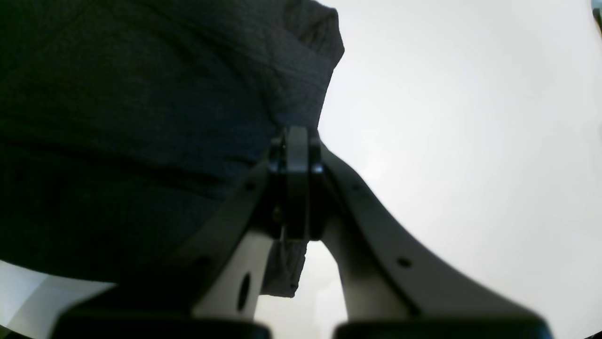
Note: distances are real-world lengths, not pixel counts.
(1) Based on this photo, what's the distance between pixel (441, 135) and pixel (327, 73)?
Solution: 11.2 cm
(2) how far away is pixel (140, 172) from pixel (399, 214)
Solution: 21.0 cm
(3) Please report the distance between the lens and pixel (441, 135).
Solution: 22.1 cm
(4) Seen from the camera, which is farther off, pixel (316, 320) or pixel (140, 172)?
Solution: pixel (316, 320)
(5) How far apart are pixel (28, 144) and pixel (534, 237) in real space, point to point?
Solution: 43.3 cm
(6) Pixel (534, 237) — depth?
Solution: 24.5 cm
